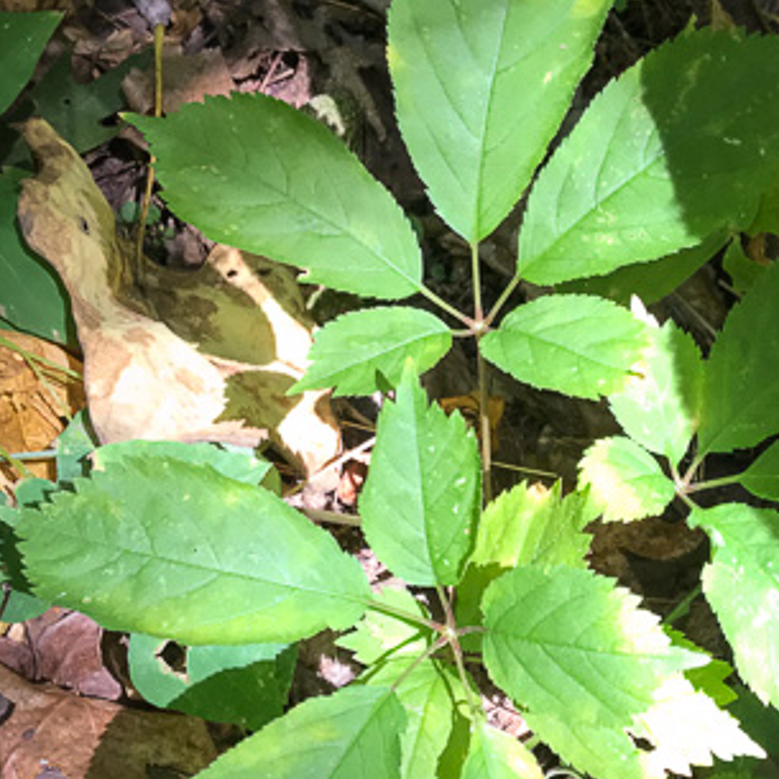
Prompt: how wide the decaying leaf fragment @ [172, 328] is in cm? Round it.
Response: about 7 centimetres

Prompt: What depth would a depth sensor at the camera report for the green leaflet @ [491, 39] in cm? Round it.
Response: about 36 centimetres

